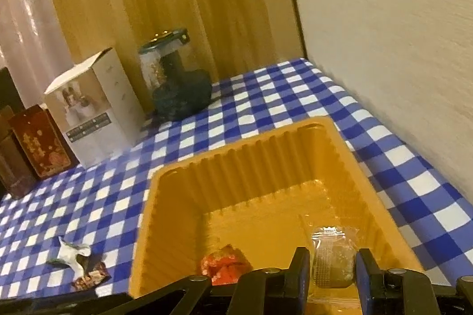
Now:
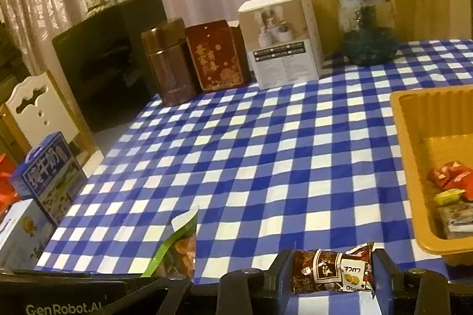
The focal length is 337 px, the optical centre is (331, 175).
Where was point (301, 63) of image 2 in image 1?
[110, 135]
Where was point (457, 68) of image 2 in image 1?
[273, 101]
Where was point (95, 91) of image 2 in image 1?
out of view
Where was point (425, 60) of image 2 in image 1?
[242, 98]
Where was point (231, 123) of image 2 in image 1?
[54, 216]
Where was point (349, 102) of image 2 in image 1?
[150, 174]
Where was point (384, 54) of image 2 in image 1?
[193, 103]
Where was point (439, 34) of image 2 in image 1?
[264, 60]
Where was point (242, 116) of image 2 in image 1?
[63, 206]
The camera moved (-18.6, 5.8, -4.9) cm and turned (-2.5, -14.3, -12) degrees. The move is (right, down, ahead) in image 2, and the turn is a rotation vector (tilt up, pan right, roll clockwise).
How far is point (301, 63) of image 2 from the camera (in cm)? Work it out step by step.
In image 1: (110, 135)
Lens distortion: too large to triangulate
Depth by eye ≈ 66.0 cm
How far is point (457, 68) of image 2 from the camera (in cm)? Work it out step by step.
In image 1: (273, 101)
Lens distortion: too large to triangulate
Depth by eye ≈ 63.2 cm
